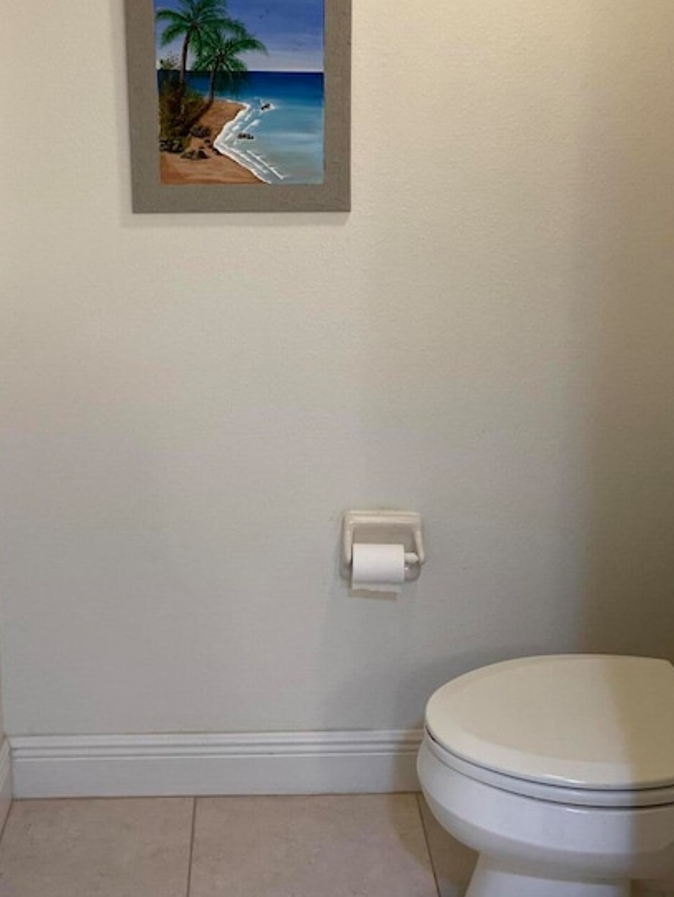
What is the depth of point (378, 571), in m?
2.072
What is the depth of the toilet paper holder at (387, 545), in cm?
214.1
